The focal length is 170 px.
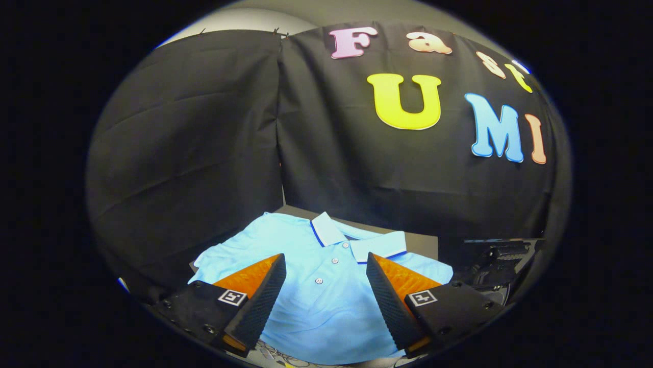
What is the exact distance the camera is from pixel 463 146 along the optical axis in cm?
50.0

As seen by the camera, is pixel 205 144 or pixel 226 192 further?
pixel 226 192

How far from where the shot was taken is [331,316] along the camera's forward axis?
142 mm

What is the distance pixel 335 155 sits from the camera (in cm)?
74.7

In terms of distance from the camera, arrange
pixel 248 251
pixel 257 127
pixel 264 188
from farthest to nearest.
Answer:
pixel 264 188
pixel 257 127
pixel 248 251

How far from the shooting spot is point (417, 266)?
206 millimetres

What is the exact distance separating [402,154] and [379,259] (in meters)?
0.625

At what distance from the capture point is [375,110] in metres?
0.625

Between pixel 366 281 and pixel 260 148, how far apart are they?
0.707 metres

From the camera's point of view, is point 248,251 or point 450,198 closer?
point 248,251

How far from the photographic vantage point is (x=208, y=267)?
19.3 centimetres

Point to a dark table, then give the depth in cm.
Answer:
(423, 244), 25.8 cm

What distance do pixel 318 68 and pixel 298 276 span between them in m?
0.909

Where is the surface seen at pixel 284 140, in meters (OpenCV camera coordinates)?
(-0.215, -0.270, 0.734)

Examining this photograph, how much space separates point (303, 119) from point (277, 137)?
0.512ft

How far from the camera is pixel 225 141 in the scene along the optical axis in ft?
1.831

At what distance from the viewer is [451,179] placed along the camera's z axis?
0.563 m

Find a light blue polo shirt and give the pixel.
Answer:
(316, 265)

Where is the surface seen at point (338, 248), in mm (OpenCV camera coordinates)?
(14, 108, 259)
